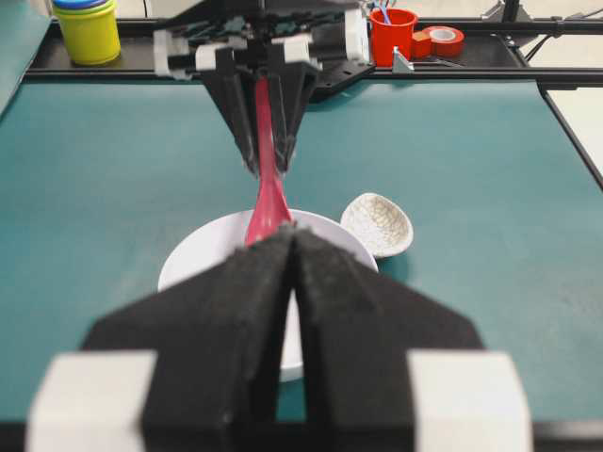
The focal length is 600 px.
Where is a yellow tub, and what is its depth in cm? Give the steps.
Position in the image: (88, 28)
Edge pixels: (62, 33), (118, 33)
Apparent span = 118 - 62 = 56 px
Physical span ≈ 7.3 cm
Distance = focal length * physical span / apparent span = 600 * 7.3 / 56 = 78.2 cm
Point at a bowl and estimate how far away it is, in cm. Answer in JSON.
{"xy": [189, 259], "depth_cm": 48.1}
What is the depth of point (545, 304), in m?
0.49
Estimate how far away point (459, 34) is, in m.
0.87
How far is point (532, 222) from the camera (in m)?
0.57
